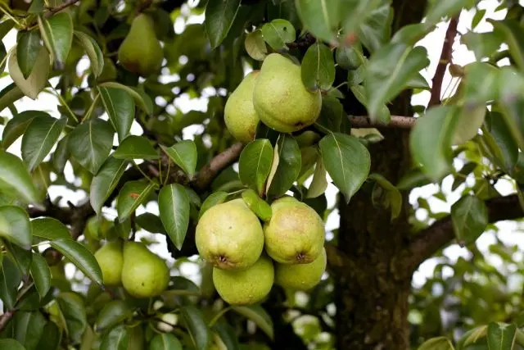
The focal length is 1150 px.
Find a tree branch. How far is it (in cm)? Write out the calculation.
Position in the image: (444, 61)
Opposite edges: (431, 106), (457, 15)
Span in the image = √((457 - 431)² + (106 - 15)²) = 95 px
Actual span ≈ 9.3 cm
Distance from the camera = focal length · actual span / span in the image = 1150 · 9.3 / 95 = 112.6 cm
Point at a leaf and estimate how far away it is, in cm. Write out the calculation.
Position in the image: (391, 73)
Opposite edges: (367, 106), (417, 46)
Span in the image = √((417 - 367)² + (106 - 46)²) = 78 px
Actual span ≈ 6.7 cm
Distance from the camera = focal length · actual span / span in the image = 1150 · 6.7 / 78 = 98.8 cm
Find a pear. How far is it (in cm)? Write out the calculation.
Position in the image: (284, 96)
Opposite edges: (265, 58), (300, 129)
Span in the image = √((300 - 265)² + (129 - 58)²) = 79 px
Actual span ≈ 8.4 cm
Distance from the camera = focal length · actual span / span in the image = 1150 · 8.4 / 79 = 122.3 cm
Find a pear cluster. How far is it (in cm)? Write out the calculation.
Position in the image: (262, 249)
Opposite edges: (198, 251), (322, 247)
Span in the image = √((322 - 198)² + (251 - 247)²) = 124 px
Actual span ≈ 13.3 cm
Distance from the camera = focal length · actual span / span in the image = 1150 · 13.3 / 124 = 123.3 cm
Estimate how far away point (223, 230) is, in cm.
120.1
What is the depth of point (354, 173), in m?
1.258
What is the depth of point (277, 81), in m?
1.217
